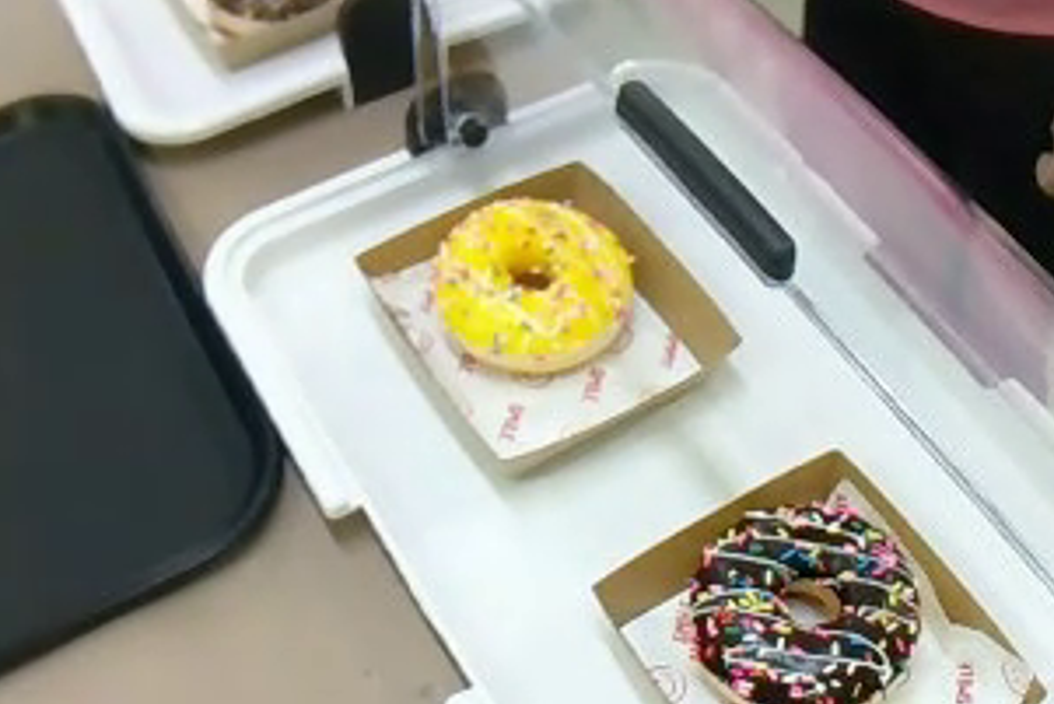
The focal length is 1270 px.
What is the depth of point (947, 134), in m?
0.96
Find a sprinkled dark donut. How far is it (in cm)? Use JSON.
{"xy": [824, 562], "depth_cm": 50.2}
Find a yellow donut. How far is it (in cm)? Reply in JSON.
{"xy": [537, 281], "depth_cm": 60.5}
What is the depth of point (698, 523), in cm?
51.6
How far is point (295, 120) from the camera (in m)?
0.70
